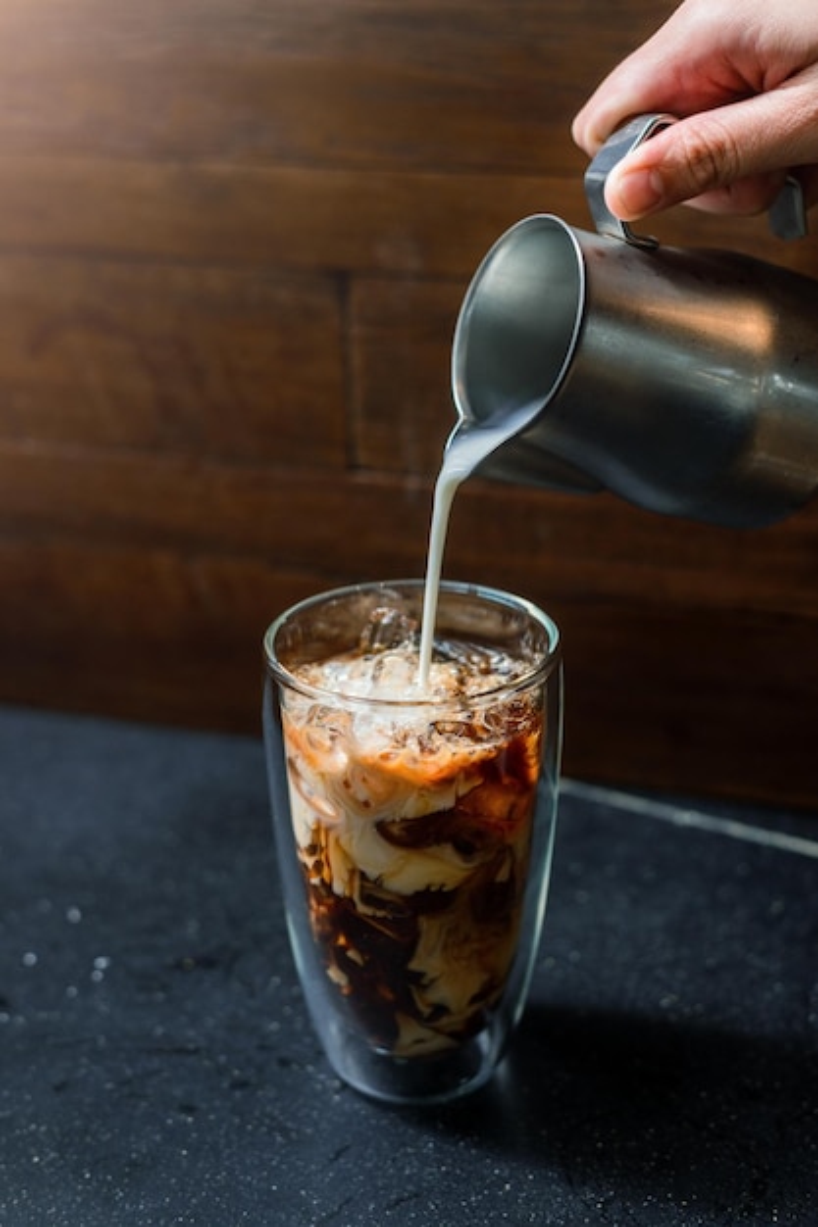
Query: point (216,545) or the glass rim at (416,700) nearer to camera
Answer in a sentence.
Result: Comparing point (216,545) with the glass rim at (416,700), the nearer to the camera is the glass rim at (416,700).
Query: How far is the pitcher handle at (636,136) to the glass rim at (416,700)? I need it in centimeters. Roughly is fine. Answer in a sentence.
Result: The estimated distance from the glass rim at (416,700) to the pitcher handle at (636,136) is 17 centimeters.
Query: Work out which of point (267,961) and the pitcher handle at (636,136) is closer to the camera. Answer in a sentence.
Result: Between point (267,961) and the pitcher handle at (636,136), the one more in the foreground is the pitcher handle at (636,136).
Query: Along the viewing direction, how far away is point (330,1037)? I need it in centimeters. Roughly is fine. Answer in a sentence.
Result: Relative to the camera, point (330,1037) sits at a depth of 66 centimeters.
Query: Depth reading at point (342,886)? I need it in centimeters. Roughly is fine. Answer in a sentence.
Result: As far as I can tell, point (342,886) is 62 centimeters from the camera.
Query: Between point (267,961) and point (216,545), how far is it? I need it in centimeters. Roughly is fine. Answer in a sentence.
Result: Measured in 3D, the distance from point (216,545) to point (267,961) is 19 centimeters.
